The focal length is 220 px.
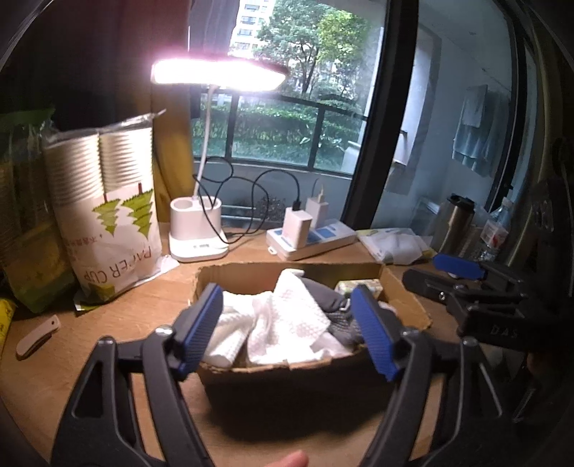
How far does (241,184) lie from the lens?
502 mm

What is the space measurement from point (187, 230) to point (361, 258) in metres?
0.34

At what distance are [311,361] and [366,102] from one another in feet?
1.93

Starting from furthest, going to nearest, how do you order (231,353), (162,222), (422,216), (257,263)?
1. (422,216)
2. (162,222)
3. (257,263)
4. (231,353)

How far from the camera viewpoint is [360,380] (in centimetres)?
20.2

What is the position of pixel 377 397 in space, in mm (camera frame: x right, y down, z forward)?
(106, 190, 182)

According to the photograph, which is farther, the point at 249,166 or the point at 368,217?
the point at 368,217

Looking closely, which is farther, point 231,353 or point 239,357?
point 239,357

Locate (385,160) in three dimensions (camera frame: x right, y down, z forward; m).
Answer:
(0.261, -0.185, 0.506)

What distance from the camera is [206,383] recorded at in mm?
165

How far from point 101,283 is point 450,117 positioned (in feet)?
7.93

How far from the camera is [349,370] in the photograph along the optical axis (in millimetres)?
210

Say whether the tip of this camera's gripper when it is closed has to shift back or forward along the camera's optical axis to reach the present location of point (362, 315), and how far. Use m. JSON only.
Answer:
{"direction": "back", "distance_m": 0.032}

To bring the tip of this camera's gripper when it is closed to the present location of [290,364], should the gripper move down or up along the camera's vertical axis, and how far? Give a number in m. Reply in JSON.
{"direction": "down", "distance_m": 0.071}

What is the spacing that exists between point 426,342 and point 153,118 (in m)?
0.32

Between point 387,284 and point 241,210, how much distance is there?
0.35 m

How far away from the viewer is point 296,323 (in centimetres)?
20.2

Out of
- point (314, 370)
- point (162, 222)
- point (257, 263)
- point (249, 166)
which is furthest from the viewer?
point (249, 166)

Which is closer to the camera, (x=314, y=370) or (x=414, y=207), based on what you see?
(x=314, y=370)

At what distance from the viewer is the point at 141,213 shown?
0.754 ft

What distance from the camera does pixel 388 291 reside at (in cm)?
29.1

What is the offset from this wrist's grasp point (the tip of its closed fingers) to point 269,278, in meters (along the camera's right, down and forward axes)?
(-0.019, 0.024, 0.138)

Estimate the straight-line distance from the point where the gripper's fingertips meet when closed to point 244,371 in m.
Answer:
0.08

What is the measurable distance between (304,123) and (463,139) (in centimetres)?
177.2

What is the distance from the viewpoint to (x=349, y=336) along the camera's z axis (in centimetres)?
17.5

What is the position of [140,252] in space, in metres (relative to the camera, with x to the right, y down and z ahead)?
(-0.188, 0.028, 0.244)

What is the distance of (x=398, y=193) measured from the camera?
2098 millimetres
